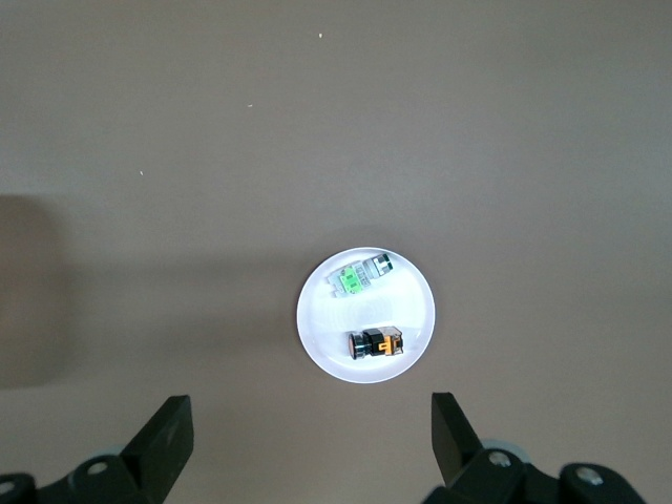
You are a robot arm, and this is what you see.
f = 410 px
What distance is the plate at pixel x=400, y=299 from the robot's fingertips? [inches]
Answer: Roughly 15.9 inches.
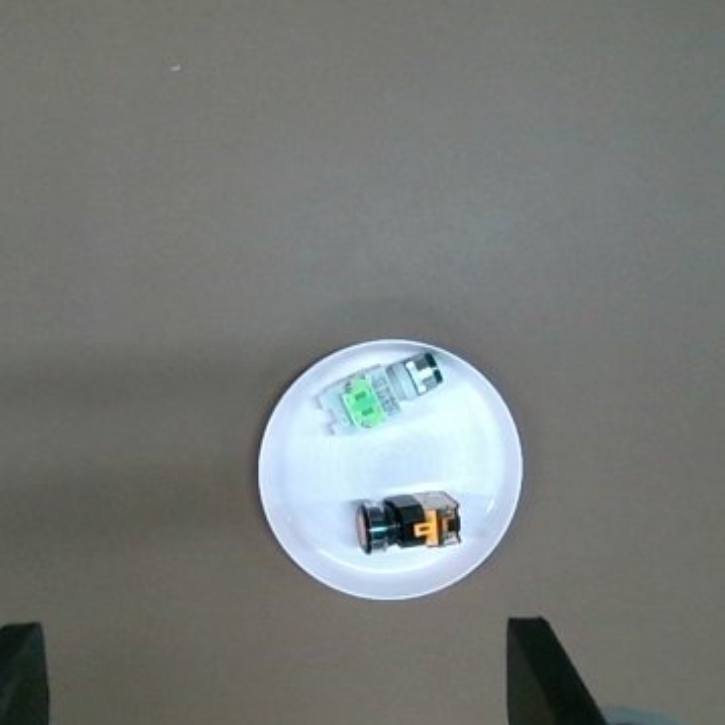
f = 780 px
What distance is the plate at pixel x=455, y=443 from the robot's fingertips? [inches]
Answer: Roughly 16.1 inches.
